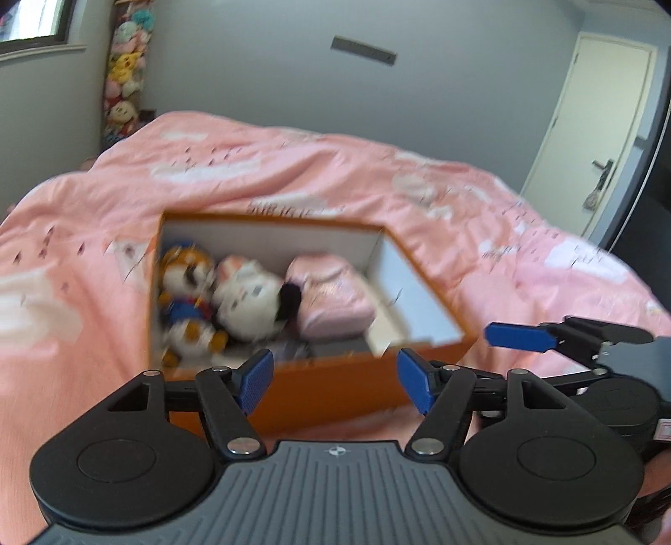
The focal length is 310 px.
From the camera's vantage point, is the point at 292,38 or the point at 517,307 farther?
the point at 292,38

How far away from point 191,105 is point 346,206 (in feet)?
5.675

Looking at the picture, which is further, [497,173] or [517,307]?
[497,173]

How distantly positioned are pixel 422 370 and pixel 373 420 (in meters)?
0.231

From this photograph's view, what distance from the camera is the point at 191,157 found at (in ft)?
2.154

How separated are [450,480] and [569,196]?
8.339 feet

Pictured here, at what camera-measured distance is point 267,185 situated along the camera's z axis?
0.540m

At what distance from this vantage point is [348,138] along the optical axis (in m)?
1.080

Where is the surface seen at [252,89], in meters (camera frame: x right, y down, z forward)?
(-0.520, -1.190, 1.641)

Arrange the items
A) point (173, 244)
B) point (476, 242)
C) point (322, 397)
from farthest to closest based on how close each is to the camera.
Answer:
1. point (476, 242)
2. point (173, 244)
3. point (322, 397)

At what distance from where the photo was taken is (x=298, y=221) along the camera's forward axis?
1.228ft

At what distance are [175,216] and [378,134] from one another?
1.932m

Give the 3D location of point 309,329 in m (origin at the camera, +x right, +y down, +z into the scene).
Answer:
(-0.028, 0.051, 0.326)

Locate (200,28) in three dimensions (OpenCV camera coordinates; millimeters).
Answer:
(-830, -1540, 1305)

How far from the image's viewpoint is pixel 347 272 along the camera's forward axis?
38.2cm

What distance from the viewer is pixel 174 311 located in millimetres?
277

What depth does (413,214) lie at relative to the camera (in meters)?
0.611

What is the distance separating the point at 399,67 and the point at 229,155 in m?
1.625

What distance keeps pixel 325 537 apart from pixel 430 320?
0.336 metres

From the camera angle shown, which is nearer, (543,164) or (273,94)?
(273,94)

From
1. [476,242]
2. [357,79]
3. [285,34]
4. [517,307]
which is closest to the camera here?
[517,307]

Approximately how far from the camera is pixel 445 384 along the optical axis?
0.099 metres

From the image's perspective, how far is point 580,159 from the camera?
1.664 meters
